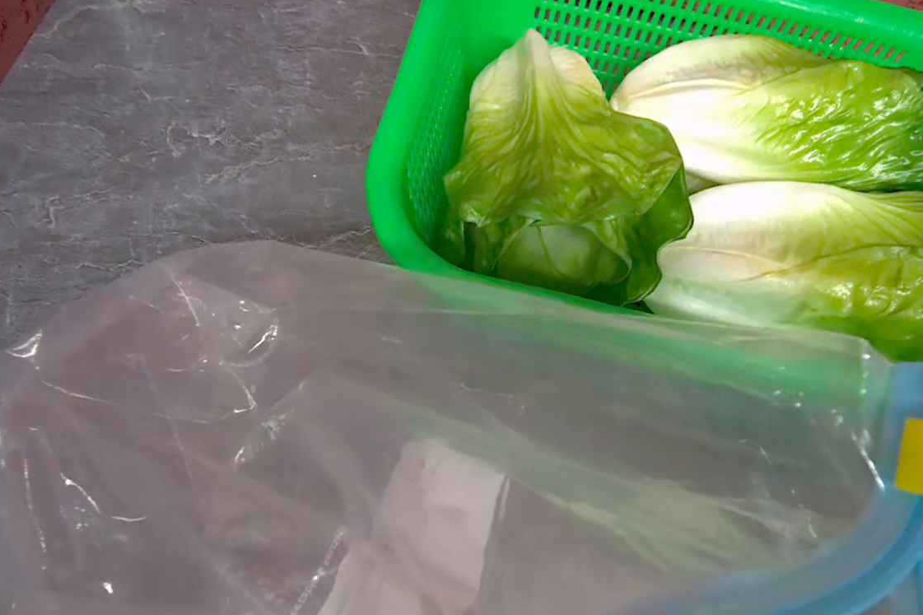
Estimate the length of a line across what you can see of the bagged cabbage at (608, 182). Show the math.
Physical span ≈ 12.6 cm
Endpoints: (463, 138), (689, 207)
Apparent span = sqrt((689 - 463)^2 + (207 - 138)^2) = 236 px
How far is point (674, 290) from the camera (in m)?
0.311
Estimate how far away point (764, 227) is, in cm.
29.1
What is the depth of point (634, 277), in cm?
30.8
